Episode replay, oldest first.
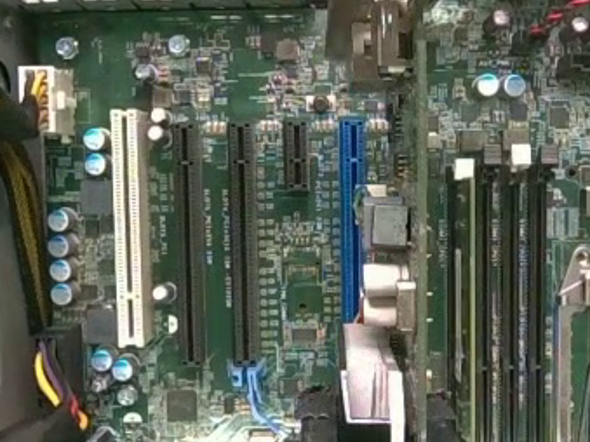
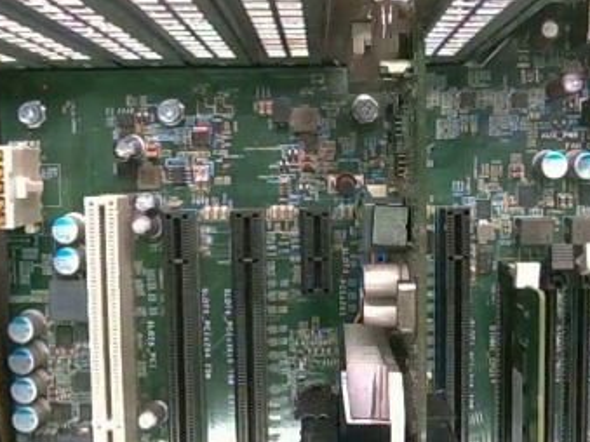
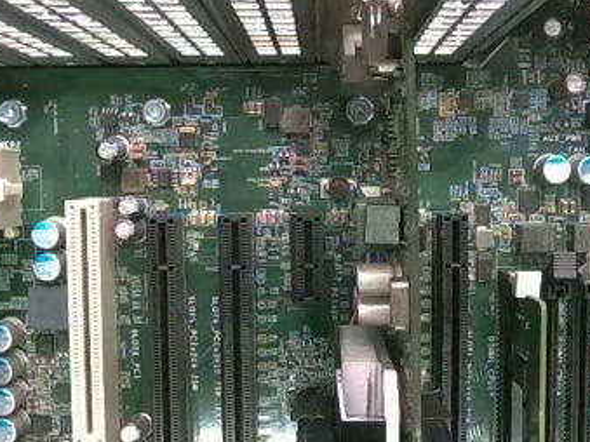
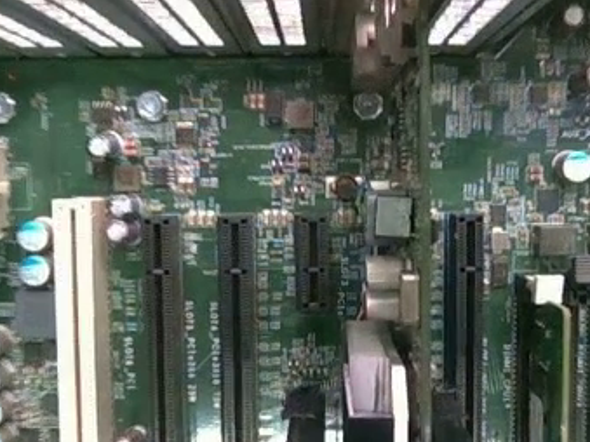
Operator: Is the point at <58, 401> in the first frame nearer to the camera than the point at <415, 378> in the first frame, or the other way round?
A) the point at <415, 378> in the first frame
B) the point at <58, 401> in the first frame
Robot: A
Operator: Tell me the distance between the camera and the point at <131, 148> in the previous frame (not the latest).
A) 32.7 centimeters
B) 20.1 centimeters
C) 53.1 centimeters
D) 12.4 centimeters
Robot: B
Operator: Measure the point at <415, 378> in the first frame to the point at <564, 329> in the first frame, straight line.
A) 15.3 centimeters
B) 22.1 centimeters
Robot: A
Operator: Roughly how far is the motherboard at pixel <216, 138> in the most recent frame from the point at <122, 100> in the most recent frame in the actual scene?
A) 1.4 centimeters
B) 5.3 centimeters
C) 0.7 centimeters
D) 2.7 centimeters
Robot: D
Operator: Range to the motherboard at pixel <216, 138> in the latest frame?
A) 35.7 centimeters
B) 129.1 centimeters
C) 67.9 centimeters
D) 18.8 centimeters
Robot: D
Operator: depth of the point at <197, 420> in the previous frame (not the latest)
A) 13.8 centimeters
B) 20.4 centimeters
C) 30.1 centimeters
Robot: B
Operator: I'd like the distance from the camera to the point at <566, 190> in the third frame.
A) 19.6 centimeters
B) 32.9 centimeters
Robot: A
